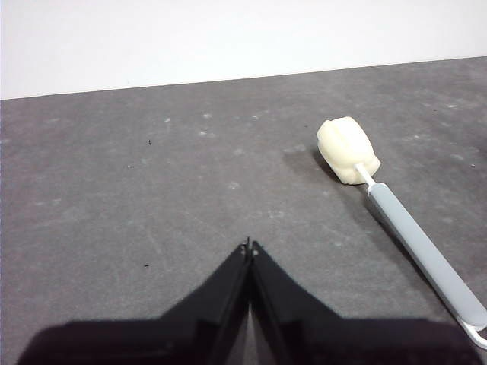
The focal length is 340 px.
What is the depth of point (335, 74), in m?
0.747
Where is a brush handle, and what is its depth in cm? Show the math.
Pixel: (462, 302)
Edge pixels: (417, 264), (437, 248)
Size in the image = √((437 − 417)² + (264 − 248)²) = 26 px
True size ≈ 1.9 cm
Distance = focal length × true size / size in the image = 340 × 1.9 / 26 = 24.8 cm
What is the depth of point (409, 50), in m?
0.787
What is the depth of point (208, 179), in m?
0.402
